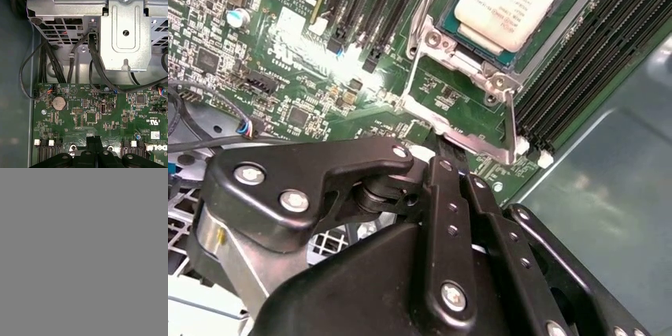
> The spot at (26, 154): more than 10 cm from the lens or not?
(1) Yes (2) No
(1) Yes
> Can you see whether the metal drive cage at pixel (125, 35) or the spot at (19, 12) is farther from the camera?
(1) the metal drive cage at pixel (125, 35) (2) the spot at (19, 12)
(2) the spot at (19, 12)
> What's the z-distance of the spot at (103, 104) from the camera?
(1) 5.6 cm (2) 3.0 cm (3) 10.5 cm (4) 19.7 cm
(4) 19.7 cm
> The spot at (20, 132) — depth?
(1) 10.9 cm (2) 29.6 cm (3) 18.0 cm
(3) 18.0 cm
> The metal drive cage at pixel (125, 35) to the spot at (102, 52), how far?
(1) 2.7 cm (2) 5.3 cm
(1) 2.7 cm
